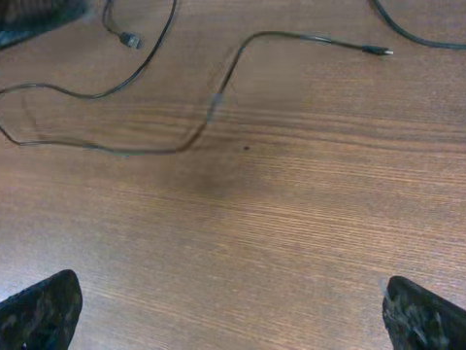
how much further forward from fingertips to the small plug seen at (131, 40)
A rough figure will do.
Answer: Approximately 14 in.
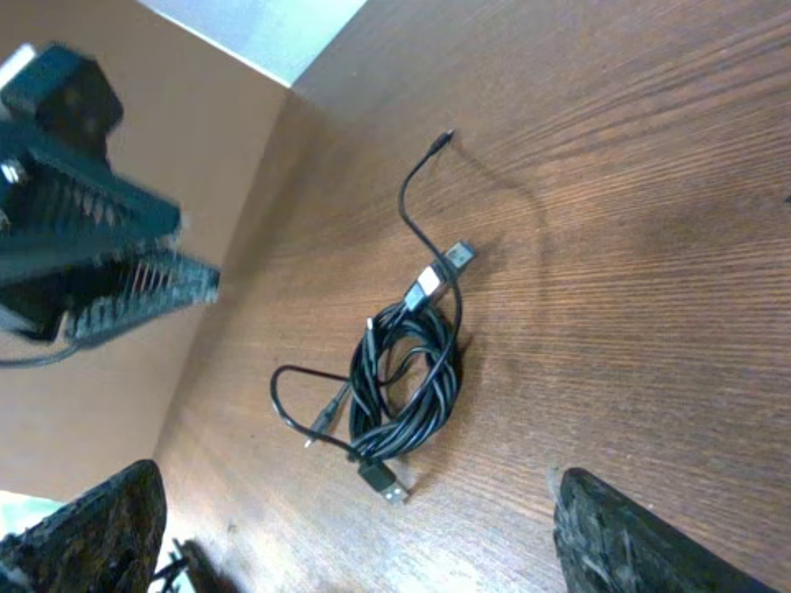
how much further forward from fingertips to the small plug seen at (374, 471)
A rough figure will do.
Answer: Approximately 6 in.
